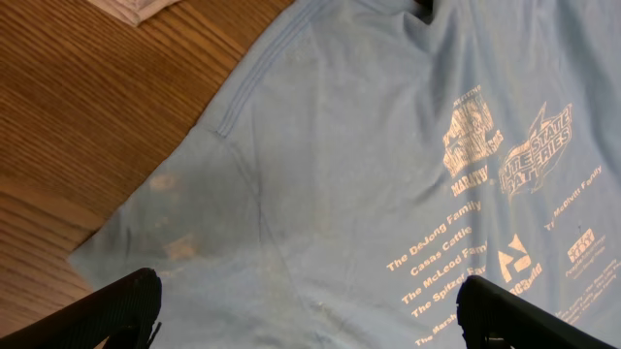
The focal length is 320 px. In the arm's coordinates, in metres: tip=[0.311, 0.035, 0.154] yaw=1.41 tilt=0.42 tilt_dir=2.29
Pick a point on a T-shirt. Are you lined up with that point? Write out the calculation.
T-shirt: pixel (393, 165)
Going straight down, the gripper lands at: (254, 190)
Gap right in the picture ≈ 0.123 m
Gap up in the picture ≈ 0.018 m
Picture right, in the arm's axes = (cos(yaw), sin(yaw)) = (cos(1.41), sin(1.41)) = (0.160, 0.987)
Picture up, in the arm's axes = (-sin(yaw), cos(yaw)) = (-0.987, 0.160)
Move = gap right × picture right + gap up × picture up = 0.123 × (0.160, 0.987) + 0.018 × (-0.987, 0.160) = (0.002, 0.124) m
New position = tip + move = (0.311, 0.035) + (0.002, 0.124) = (0.313, 0.159) m
Distance to move = √(0.002² + 0.124²) = 0.124 m
Lined up (within 0.02 m)? 0.124 ≥ 0.02, so no
